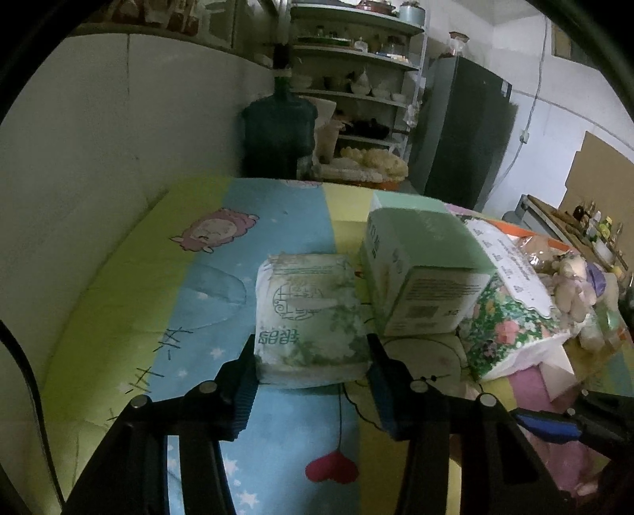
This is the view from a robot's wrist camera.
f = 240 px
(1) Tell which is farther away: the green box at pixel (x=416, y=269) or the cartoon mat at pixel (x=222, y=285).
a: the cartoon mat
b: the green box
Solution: a
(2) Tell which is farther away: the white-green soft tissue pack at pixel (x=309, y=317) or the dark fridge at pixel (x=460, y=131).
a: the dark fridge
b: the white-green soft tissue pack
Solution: a
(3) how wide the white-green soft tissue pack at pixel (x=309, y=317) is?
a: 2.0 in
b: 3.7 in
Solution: a
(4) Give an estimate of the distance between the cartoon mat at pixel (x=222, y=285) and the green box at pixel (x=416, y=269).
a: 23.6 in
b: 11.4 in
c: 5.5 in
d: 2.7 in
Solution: c
